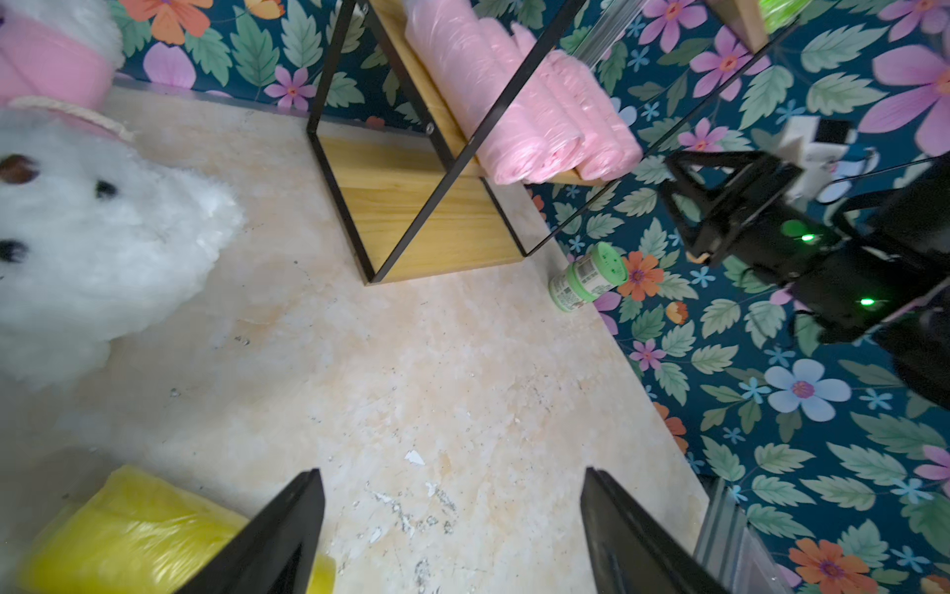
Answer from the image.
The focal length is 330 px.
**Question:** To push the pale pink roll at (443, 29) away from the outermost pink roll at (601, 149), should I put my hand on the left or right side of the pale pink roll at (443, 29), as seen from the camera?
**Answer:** right

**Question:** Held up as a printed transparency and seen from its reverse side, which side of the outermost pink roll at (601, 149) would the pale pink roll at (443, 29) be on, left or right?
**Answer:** right

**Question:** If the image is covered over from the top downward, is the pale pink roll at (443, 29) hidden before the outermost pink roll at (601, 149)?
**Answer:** yes

